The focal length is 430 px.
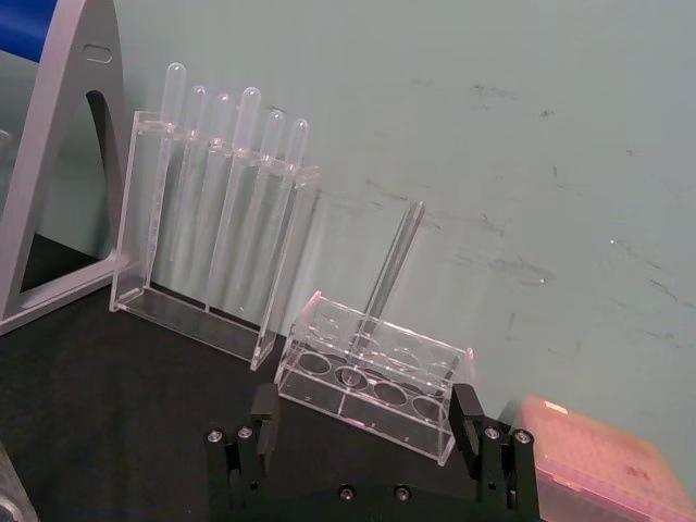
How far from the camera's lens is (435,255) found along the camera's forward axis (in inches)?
15.34

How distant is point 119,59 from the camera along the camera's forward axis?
1.133 feet

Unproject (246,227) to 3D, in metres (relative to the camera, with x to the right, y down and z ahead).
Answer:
(-0.098, -0.033, 0.423)

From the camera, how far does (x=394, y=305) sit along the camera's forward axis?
412 mm

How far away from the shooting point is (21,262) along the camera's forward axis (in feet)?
1.069

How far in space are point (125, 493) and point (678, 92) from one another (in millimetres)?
460

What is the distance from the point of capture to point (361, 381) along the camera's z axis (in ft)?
1.292

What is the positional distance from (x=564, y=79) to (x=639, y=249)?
0.150 metres

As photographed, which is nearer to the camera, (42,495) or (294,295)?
(42,495)

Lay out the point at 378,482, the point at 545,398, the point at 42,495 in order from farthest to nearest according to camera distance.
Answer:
the point at 545,398 > the point at 378,482 > the point at 42,495

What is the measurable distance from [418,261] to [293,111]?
0.579ft

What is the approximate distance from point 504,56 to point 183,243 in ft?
1.130

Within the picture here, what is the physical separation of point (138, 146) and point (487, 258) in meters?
0.314

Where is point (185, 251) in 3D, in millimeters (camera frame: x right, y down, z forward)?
(-168, -10, 449)

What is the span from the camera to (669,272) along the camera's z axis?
0.348m

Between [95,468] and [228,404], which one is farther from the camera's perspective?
[228,404]

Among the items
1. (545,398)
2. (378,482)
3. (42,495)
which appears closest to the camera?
(42,495)

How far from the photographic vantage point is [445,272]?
1.285 ft

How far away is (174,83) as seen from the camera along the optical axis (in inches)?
13.43

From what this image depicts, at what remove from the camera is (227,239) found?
1.414 feet

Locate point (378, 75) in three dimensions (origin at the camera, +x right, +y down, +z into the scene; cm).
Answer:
(2.8, -15.5, 35.7)

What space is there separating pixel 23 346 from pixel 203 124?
0.223 m

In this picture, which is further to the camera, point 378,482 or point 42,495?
point 378,482
